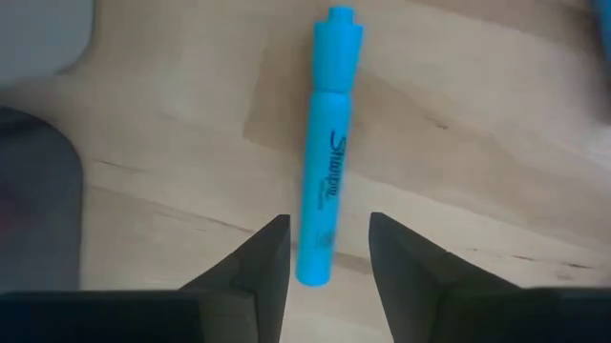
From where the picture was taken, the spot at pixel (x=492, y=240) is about 16.3 centimeters away.
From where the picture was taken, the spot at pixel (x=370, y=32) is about 12.2 centimeters away.
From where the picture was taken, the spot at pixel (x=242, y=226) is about 15.9 centimeters away.
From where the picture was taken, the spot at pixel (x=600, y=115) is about 13.5 centimeters away.
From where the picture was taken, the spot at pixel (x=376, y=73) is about 12.8 centimeters away.
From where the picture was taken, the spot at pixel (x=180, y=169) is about 14.6 centimeters away.
